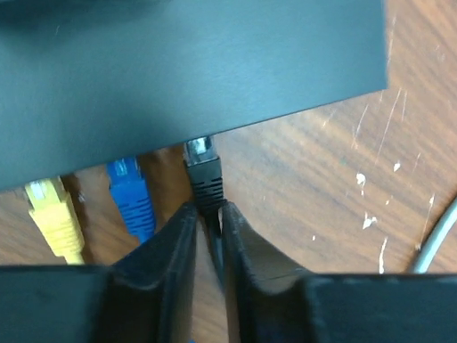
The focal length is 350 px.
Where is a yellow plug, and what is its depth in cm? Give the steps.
Pixel: (53, 213)
Endpoints: (39, 228), (76, 216)
Size in the image = sqrt((76 - 39)^2 + (228 - 216)^2) = 39 px
Physical size ≈ 1.3 cm
Depth = focal length * physical size / size in the image = 350 * 1.3 / 39 = 11.7 cm
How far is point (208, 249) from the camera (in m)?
0.159
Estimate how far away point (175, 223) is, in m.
0.114
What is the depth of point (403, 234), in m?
0.184
